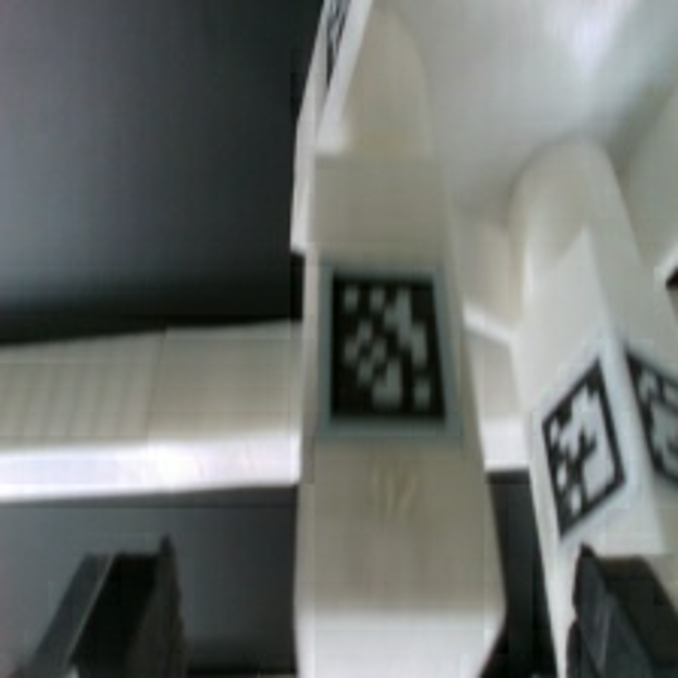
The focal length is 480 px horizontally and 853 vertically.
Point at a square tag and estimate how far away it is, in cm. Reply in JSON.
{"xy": [579, 440], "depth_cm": 11.8}
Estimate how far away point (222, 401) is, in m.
0.177
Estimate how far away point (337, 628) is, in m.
0.069
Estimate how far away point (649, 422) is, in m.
0.111
